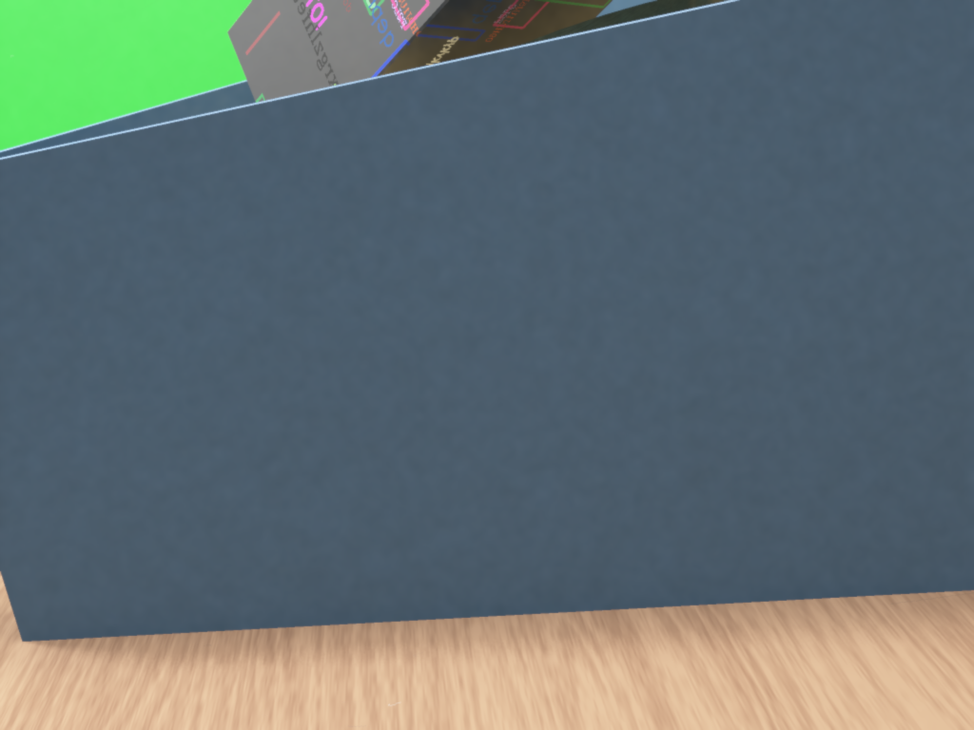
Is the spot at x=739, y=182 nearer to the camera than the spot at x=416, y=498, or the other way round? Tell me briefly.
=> The spot at x=739, y=182 is in front.
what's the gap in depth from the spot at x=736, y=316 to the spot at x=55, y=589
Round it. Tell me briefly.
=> The spot at x=55, y=589 is farther by 5 in.
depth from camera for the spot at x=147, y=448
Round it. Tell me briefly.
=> I'd estimate 22 in.
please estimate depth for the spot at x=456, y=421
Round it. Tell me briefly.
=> It's about 21 in away.
